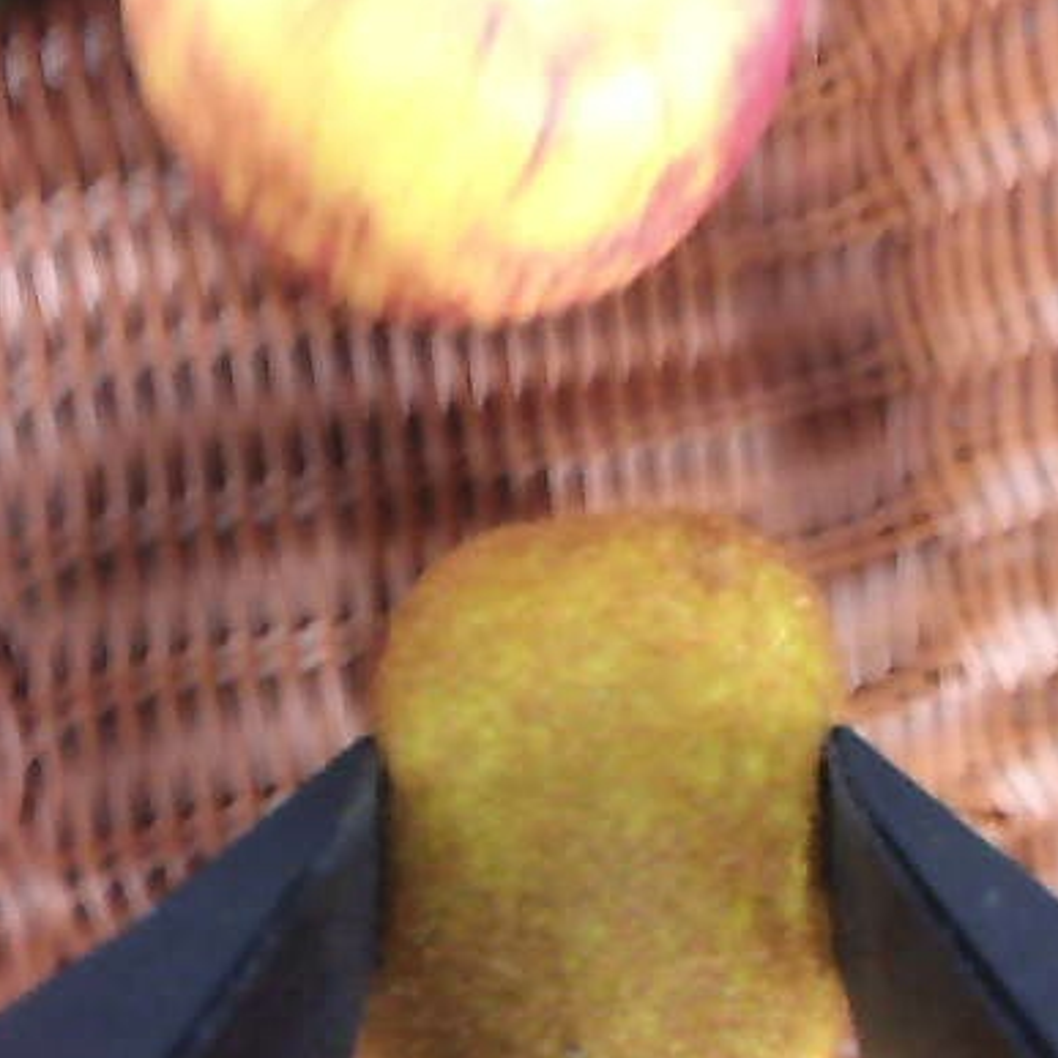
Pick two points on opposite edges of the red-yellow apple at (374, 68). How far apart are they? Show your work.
True span ≈ 6.5 cm
Edge pixels: (135, 68), (785, 68)
Span in the image = 785 - 135 = 650 px
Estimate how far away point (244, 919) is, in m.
0.087
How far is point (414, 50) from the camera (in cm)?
11.1
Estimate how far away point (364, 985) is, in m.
0.109
